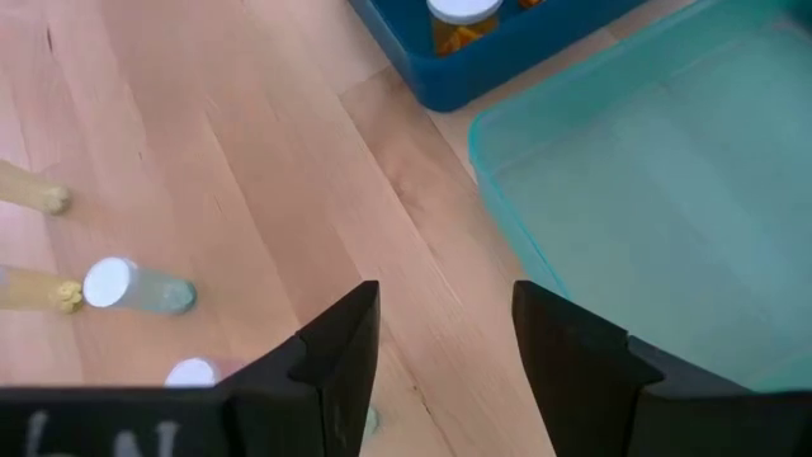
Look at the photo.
How far should you strafe to line up with the white cap located at x=196, y=373?
It comes to 4.2 inches left.
How far should you strafe to line up with the teal tray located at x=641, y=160?
It comes to 5.3 inches right.
depth from camera for the white cap located at x=196, y=373
It's roughly 7.3 inches from the lens.
Please report the up or down distance, in the wrist camera image, between the gripper's pointing line and the white cap located at x=196, y=373.
Shift 2.8 inches down to line up.
What's the approach-axis offset to the teal tray from the fingertips?
Estimated 6.1 inches.
